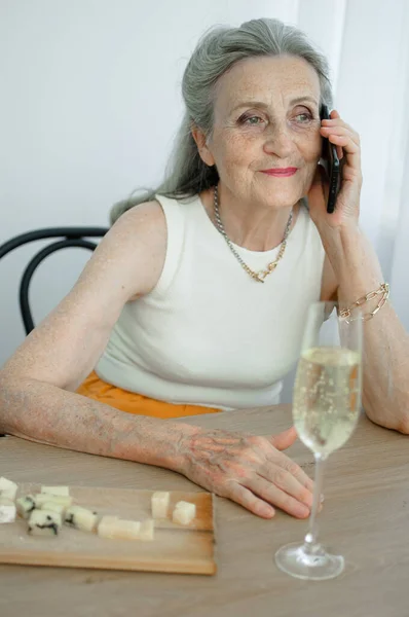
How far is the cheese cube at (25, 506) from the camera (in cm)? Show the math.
Edge pixels: (26, 495), (26, 518)
Actual size ≈ 2.8 cm
Size in pixels = 518 - 495 = 23 px
Focal length ≈ 870 px
Distance = focal length * actual size / size in pixels = 870 * 2.8 / 23 = 105.9 cm
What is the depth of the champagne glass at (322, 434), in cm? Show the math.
Edge pixels: (335, 303), (305, 579)
Actual size ≈ 29.7 cm
Size in pixels = sqrt((335 - 305)^2 + (579 - 303)^2) = 278 px
Distance = focal length * actual size / size in pixels = 870 * 29.7 / 278 = 92.9 cm
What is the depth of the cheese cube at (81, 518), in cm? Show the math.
Edge pixels: (65, 512), (97, 524)
Actual size ≈ 3.9 cm
Size in pixels = sqrt((97 - 65)^2 + (524 - 512)^2) = 34 px
Distance = focal length * actual size / size in pixels = 870 * 3.9 / 34 = 99.8 cm
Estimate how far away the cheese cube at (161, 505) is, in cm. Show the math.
Edge pixels: (160, 491), (160, 519)
Actual size ≈ 3.4 cm
Size in pixels = 519 - 491 = 28 px
Distance = focal length * actual size / size in pixels = 870 * 3.4 / 28 = 105.6 cm
